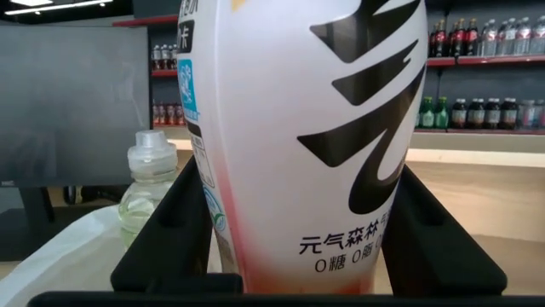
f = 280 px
Measured from the camera, the bottle at (315, 146) is 6.2cm away.
Looking at point (530, 232) and point (491, 68), the camera sits closer to point (530, 232).
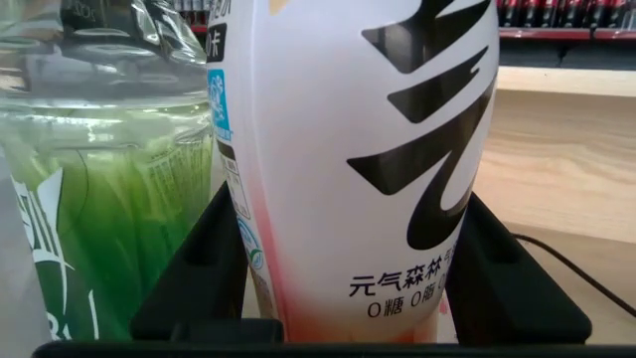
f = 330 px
Measured from the camera, point (183, 187) is 10.9cm away.
Looking at the white bottle at (358, 149) and point (548, 29), the camera sits closer to the white bottle at (358, 149).
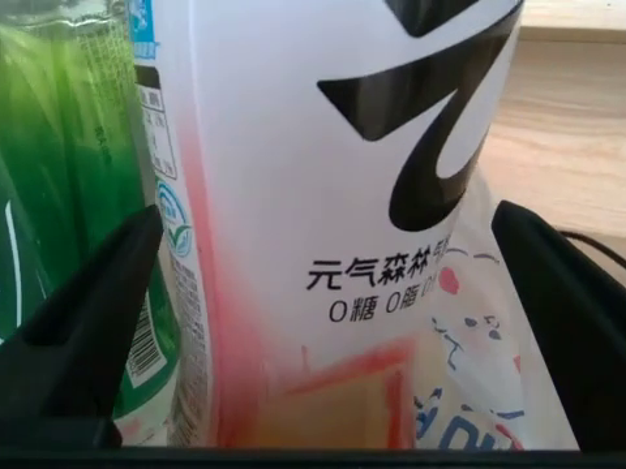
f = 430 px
Measured from the camera, the green bottle at (28, 196) is 10.2cm away.
Looking at point (111, 196) and point (0, 104), the camera sits closer to point (0, 104).
